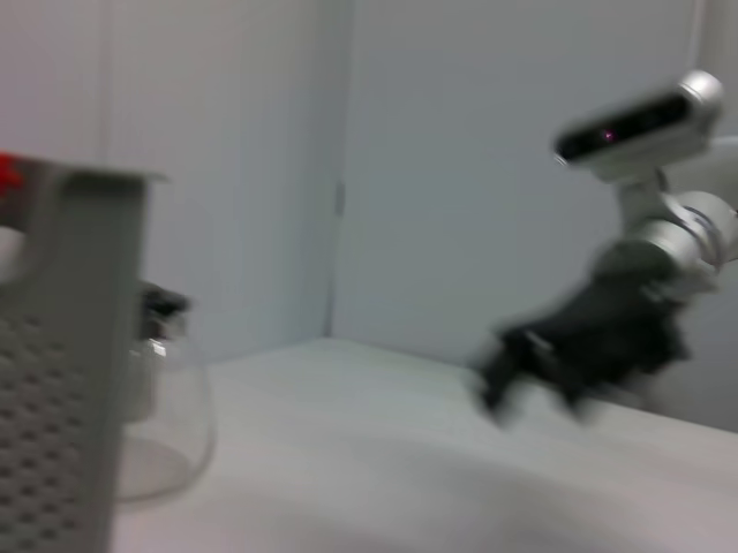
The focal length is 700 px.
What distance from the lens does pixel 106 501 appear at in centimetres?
29.3

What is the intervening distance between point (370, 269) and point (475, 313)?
0.151 meters

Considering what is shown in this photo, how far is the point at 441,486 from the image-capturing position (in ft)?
1.659

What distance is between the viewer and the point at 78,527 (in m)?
0.279

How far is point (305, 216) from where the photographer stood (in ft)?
2.830

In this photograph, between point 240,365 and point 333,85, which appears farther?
point 333,85

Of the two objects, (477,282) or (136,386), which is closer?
(136,386)

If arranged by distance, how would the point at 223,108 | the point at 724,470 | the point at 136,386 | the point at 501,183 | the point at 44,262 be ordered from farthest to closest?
the point at 501,183 > the point at 223,108 > the point at 724,470 > the point at 136,386 > the point at 44,262

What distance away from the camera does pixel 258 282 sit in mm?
801

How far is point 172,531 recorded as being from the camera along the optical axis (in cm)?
40.1

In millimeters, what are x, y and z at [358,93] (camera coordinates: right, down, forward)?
(-5, -243, 909)

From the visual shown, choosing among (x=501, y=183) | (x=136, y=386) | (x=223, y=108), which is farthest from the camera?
(x=501, y=183)

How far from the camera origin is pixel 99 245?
263 mm

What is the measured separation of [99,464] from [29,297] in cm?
8.2

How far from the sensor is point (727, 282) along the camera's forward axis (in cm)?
75.9

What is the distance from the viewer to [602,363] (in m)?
0.356

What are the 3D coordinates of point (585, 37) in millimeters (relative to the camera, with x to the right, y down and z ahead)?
(249, -273, 790)

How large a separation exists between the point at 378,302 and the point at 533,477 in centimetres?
41.1

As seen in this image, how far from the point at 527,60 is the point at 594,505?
520 mm

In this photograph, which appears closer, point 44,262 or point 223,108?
point 44,262

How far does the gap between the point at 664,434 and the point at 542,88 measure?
40.2 centimetres

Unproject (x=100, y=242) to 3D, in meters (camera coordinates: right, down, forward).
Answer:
(-0.097, -0.014, 0.262)

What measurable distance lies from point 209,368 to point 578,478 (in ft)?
1.249
